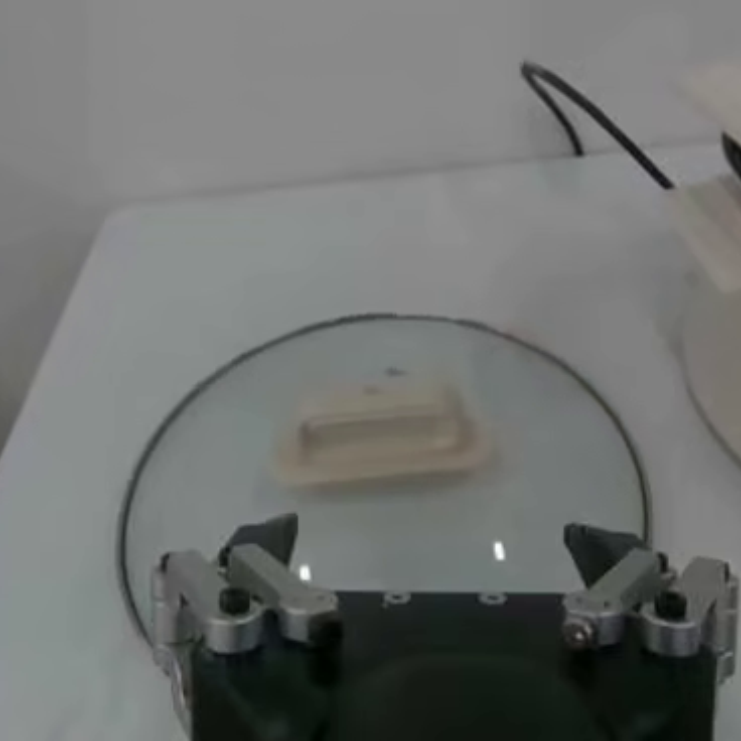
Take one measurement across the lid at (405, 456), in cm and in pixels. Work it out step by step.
Actual span ≈ 27.9 cm
Edges: (138, 472), (629, 444)
Span in the image = sqrt((629 - 138)^2 + (472 - 444)^2) = 492 px
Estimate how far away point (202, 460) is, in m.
0.380
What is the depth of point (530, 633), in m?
0.150
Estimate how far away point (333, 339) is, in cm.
44.7
